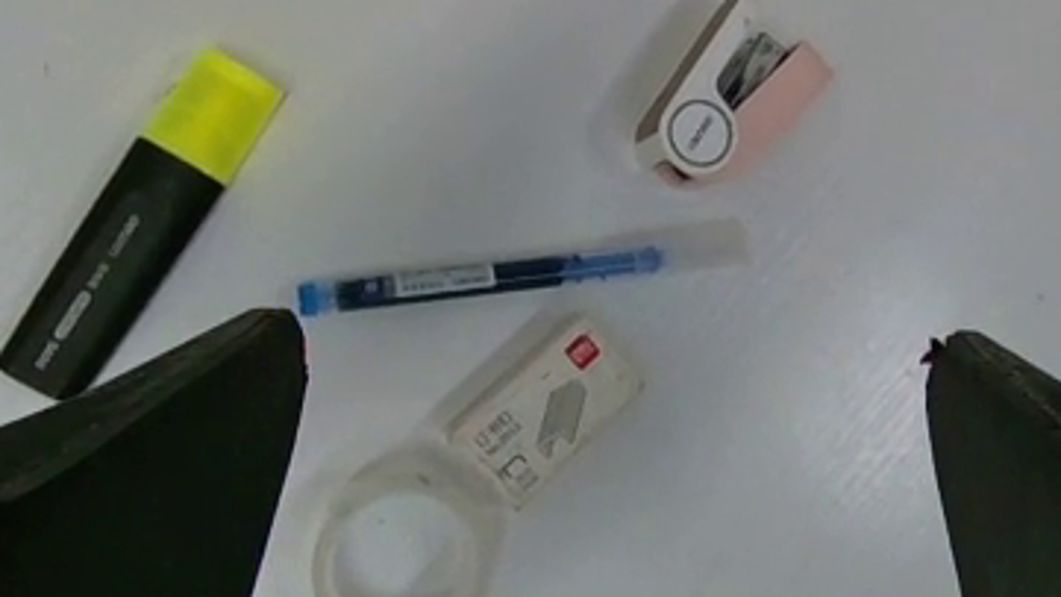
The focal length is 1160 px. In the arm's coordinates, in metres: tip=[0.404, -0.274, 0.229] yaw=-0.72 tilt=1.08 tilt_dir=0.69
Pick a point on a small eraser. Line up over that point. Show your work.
Small eraser: at (521, 430)
Where the gripper would land: (434, 386)
Offset right in the picture: about 0.025 m
Offset up in the picture: about -0.013 m
Picture right, in the arm's axes = (cos(yaw), sin(yaw)) = (cos(-0.72), sin(-0.72)) = (0.752, -0.659)
Picture up, in the arm's axes = (-sin(yaw), cos(yaw)) = (0.659, 0.752)
Move = offset right * picture right + offset up * picture up = 0.025 * (0.752, -0.659) + (-0.013) * (0.659, 0.752) = (0.010, -0.026) m
Goal = tip + move = (0.404, -0.274) + (0.010, -0.026) = (0.414, -0.300) m
Distance to move = sqrt(0.010^2 + (-0.026)^2) = 0.028 m
Already lined up (within 0.02 m)? 0.028 >= 0.02, so no
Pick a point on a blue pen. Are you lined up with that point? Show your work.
Blue pen: at (527, 274)
Where the gripper would land: (434, 386)
Offset right in the picture: about 0.026 m
Offset up in the picture: about 0.034 m
Picture right, in the arm's axes = (cos(yaw), sin(yaw)) = (cos(-0.72), sin(-0.72)) = (0.752, -0.659)
Picture up, in the arm's axes = (-sin(yaw), cos(yaw)) = (0.659, 0.752)
Move = offset right * picture right + offset up * picture up = 0.026 * (0.752, -0.659) + 0.034 * (0.659, 0.752) = (0.042, 0.008) m
Goal = tip + move = (0.404, -0.274) + (0.042, 0.008) = (0.446, -0.266) m
Distance to move = sqrt(0.042^2 + 0.008^2) = 0.043 m
Lined up (within 0.02 m)? 0.043 >= 0.02, so no
